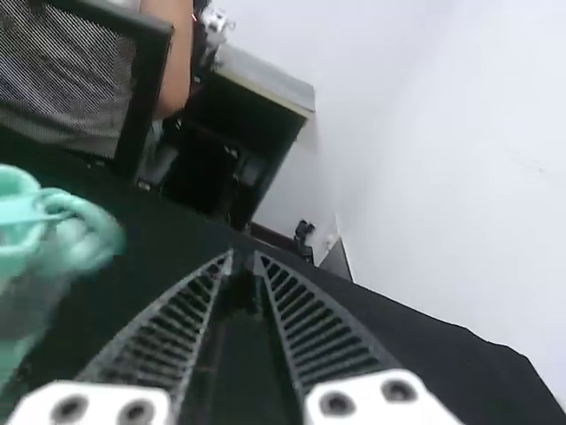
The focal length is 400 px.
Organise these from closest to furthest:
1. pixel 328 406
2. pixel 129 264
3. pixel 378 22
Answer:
pixel 328 406 < pixel 129 264 < pixel 378 22

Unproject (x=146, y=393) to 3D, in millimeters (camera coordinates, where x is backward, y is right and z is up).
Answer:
(-76, -27, -34)

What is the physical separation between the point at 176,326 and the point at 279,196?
1714 millimetres

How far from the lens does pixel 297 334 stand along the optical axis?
0.097m

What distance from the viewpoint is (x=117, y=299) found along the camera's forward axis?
338mm

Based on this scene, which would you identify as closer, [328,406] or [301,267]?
[328,406]

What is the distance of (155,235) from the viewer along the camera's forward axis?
42.8cm

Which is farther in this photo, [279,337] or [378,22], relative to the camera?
[378,22]

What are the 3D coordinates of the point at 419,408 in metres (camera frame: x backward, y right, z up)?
(-0.073, 0.023, -0.036)

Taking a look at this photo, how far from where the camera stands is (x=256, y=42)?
1531 mm

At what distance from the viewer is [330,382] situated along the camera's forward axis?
0.085 meters

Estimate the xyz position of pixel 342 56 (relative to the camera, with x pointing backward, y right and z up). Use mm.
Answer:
(-1525, 195, 597)

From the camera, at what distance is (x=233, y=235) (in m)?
0.496

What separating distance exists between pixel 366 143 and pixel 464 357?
46.84 inches

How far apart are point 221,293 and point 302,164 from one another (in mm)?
1635

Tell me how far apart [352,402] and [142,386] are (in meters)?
0.041

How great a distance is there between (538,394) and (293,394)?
23.28 inches

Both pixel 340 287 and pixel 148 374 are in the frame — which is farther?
pixel 340 287

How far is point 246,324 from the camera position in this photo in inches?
15.09

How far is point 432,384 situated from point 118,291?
13.45 inches

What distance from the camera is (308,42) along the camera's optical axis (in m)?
1.523

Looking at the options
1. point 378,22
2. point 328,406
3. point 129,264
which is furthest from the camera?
point 378,22

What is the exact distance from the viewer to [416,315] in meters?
0.551
